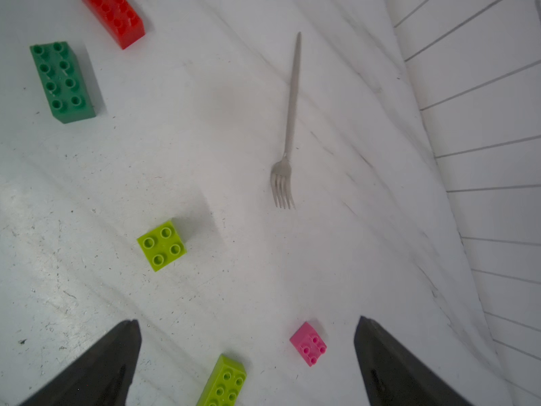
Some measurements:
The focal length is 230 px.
To grasp the fork, the jaws have to slide right.
The forward offset of the upright lime brick at (161, 245) from the gripper's fingertips along the tool axis is 4.5 inches.
Measured left/right from the fingertips, the upright lime brick at (161, 245) sits 3.2 inches to the left.
For the tool tip to get to the flat lime brick at (222, 382), move it 1.1 inches to the left, 7.5 inches down and 3.1 inches forward.
The up/down move of the end effector in its own frame that lines it up with the fork is 2.6 inches up.
The forward offset of the pink brick at (309, 343) from the gripper's fingertips along the tool axis is 4.6 inches.
Looking through the camera, the fork is about 11.8 inches away.
